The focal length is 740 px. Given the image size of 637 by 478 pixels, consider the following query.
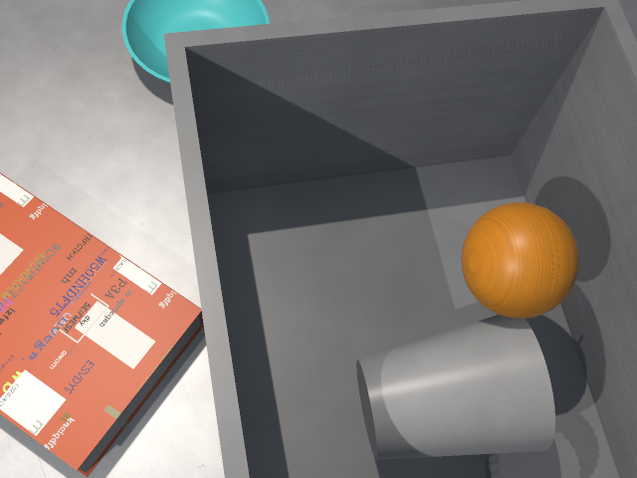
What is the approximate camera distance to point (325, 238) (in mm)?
535

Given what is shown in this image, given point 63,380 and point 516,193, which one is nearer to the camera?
point 63,380

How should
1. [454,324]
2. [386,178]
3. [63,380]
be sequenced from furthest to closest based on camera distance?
1. [386,178]
2. [454,324]
3. [63,380]

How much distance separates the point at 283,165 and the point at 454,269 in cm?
14.3

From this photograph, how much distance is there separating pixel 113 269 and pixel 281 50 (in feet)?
0.595

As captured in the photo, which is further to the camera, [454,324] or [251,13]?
[251,13]

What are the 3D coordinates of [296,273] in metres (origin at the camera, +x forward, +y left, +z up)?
(0.522, 0.016, -0.024)

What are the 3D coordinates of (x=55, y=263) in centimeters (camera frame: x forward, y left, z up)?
(47.8, 16.9, -1.6)

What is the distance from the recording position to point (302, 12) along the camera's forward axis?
62.2 cm

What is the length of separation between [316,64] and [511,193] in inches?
8.43

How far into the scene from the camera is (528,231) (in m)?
0.392

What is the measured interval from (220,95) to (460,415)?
0.226 metres

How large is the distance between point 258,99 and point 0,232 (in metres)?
0.192

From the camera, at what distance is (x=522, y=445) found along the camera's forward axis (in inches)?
16.24

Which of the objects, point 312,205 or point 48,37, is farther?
point 48,37

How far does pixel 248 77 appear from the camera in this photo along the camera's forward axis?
16.67 inches

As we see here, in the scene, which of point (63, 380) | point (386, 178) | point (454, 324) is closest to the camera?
point (63, 380)

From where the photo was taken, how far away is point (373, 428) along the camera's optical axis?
41.0 centimetres

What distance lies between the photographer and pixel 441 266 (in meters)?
0.535

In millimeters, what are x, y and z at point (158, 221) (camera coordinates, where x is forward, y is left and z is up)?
(532, 114, 12)

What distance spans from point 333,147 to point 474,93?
10.1 cm

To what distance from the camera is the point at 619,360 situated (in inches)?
18.29

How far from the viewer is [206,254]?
0.342m
